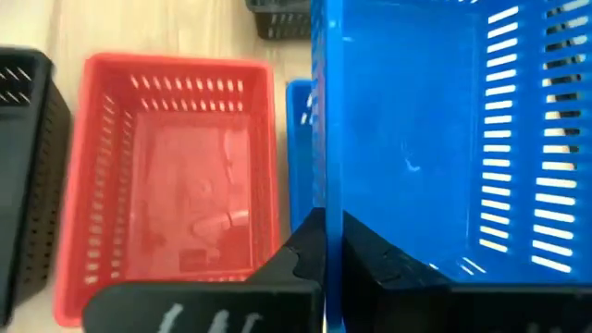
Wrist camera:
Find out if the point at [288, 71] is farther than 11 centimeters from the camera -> yes
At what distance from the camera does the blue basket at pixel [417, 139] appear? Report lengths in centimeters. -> 16.7 centimeters
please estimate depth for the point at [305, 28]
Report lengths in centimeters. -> 26.0 centimeters
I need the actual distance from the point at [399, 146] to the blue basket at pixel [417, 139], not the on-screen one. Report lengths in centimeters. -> 1.2 centimeters
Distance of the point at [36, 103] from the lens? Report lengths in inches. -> 6.6 inches
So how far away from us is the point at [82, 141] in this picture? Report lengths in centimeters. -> 16.3 centimeters
